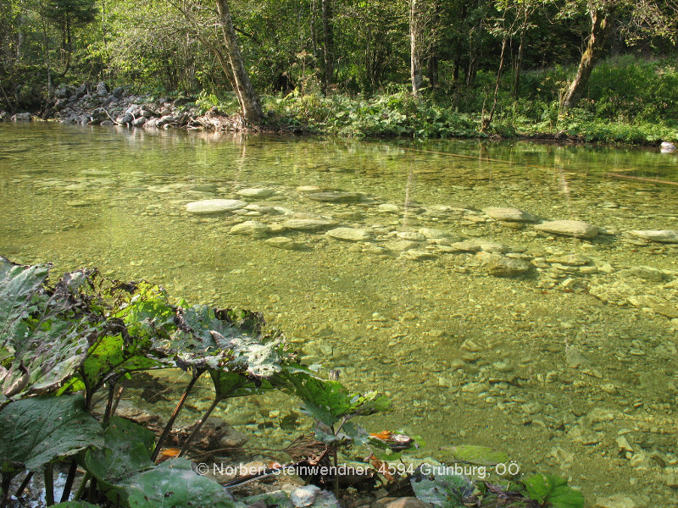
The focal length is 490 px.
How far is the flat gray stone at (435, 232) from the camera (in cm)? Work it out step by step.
Endpoints: (418, 231), (453, 236)
Real size ≈ 25.1 cm
Apparent size = sqrt((453 - 418)^2 + (236 - 231)^2) = 35 px
Distance from the camera = focal length * real size / apparent size = 490 * 25.1 / 35 = 351.4 cm
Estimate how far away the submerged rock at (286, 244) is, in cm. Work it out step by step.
Endpoints: (265, 240), (312, 247)
Real size ≈ 30.9 cm
Apparent size = sqrt((312 - 265)^2 + (247 - 240)^2) = 48 px
Distance from the camera = focal length * real size / apparent size = 490 * 30.9 / 48 = 315.4 cm
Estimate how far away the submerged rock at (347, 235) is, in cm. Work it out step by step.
Endpoints: (325, 233), (370, 236)
Real size ≈ 31.2 cm
Apparent size = sqrt((370 - 325)^2 + (236 - 233)^2) = 45 px
Distance from the camera = focal length * real size / apparent size = 490 * 31.2 / 45 = 339.7 cm
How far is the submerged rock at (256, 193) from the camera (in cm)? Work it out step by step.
Endpoints: (237, 192), (273, 192)
Real size ≈ 34.9 cm
Apparent size = 273 - 237 = 36 px
Distance from the camera = focal length * real size / apparent size = 490 * 34.9 / 36 = 475.0 cm
